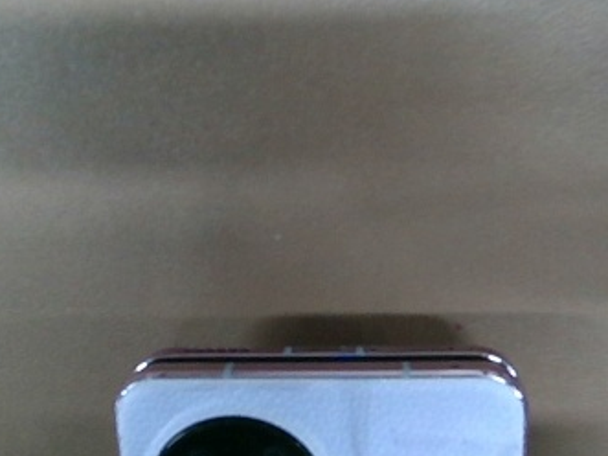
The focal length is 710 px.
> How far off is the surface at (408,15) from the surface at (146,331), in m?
0.087
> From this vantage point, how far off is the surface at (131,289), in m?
0.158
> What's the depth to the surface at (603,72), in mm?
133
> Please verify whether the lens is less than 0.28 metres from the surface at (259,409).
yes
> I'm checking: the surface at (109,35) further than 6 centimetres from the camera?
yes
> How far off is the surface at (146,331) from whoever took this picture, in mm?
160
